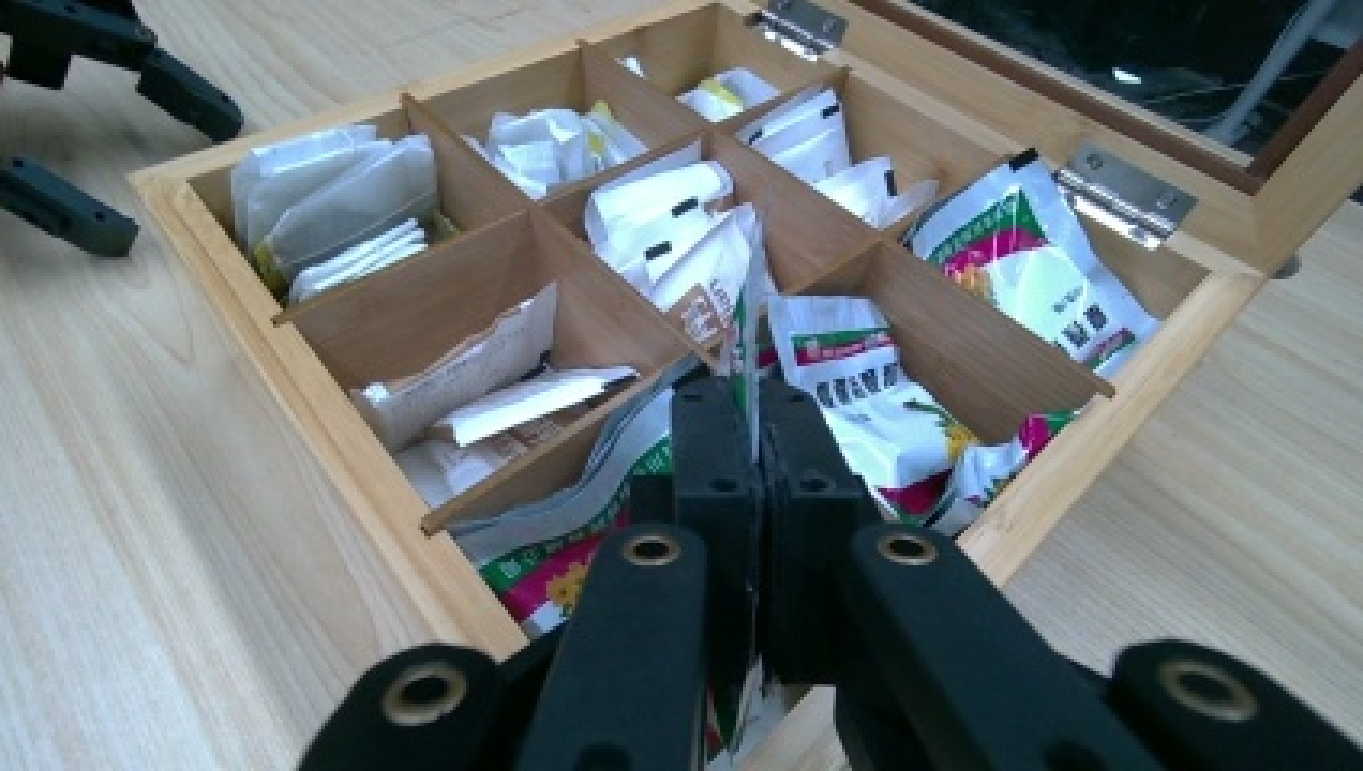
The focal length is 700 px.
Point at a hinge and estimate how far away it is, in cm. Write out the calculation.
Location: (1123, 197)
Opposite edges: (1068, 168), (1178, 227)
Apparent span = √((1178 − 1068)² + (227 − 168)²) = 125 px
True span ≈ 3.7 cm
Depth = focal length × true span ÷ apparent span = 700 × 3.7 ÷ 125 = 20.7 cm
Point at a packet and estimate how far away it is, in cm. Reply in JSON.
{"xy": [1001, 236], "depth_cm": 21.7}
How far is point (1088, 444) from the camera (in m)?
0.156
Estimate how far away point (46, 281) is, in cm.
26.5
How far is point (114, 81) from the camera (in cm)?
35.3
